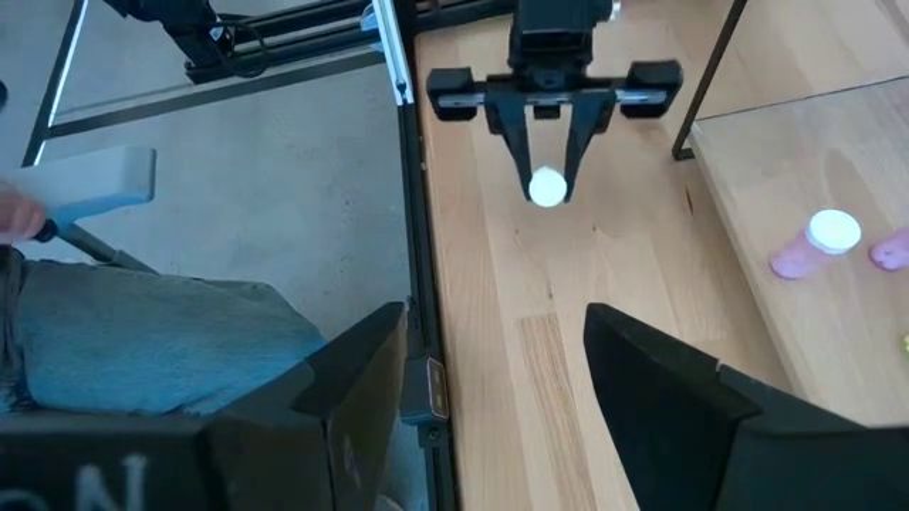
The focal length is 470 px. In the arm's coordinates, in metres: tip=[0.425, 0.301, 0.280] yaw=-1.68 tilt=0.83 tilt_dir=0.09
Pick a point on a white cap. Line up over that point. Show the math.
White cap: pixel (834, 229)
Spot straight below the gripper: (549, 438)
Error right in the picture ≈ 0.185 m
Error up in the picture ≈ 0.109 m
Picture right, in the arm's axes = (cos(yaw), sin(yaw)) = (cos(-1.68), sin(-1.68)) = (-0.109, -0.994)
Picture up, in the arm's axes = (-sin(yaw), cos(yaw)) = (0.994, -0.109)
Move = error right × picture right + error up × picture up = 0.185 × (-0.109, -0.994) + 0.109 × (0.994, -0.109) = (0.088, -0.196) m
Goal = tip + move = (0.425, 0.301) + (0.088, -0.196) = (0.513, 0.105) m
Length of the move = √(0.088² + (-0.196)²) = 0.215 m
Lined up to begin with (within 0.02 m)? 0.215 ≥ 0.02, so no
